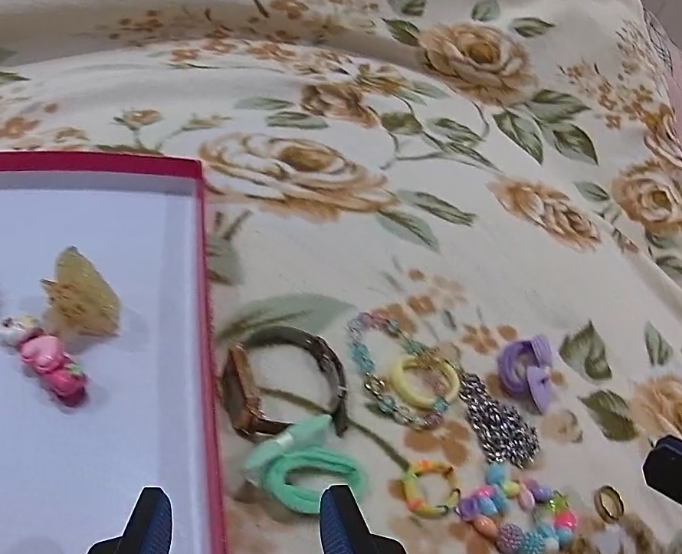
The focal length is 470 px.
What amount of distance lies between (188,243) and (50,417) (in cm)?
13.6

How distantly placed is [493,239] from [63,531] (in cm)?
35.9

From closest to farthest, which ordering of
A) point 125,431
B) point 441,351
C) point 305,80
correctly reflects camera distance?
point 125,431, point 441,351, point 305,80

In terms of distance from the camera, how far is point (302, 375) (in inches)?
8.93

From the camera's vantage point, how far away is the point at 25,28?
359 millimetres

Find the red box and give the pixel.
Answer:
[211,346]

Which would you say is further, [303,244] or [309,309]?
[303,244]

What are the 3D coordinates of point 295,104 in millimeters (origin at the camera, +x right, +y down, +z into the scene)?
(-38, -173, 449)

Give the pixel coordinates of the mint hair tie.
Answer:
(303, 465)

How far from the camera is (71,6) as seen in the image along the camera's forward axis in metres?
0.37

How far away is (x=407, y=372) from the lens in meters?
0.25

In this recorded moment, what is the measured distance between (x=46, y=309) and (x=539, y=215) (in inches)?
17.23

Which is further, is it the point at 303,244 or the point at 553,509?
the point at 303,244

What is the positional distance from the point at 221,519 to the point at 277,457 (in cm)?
3.6

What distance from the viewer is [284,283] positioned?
0.880 ft

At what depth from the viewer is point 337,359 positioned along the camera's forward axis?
23.8 centimetres

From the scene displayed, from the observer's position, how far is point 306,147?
384 mm

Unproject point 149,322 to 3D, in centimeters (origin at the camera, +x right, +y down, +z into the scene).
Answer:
(-9.5, 2.1, 22.2)

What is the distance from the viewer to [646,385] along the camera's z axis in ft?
1.03
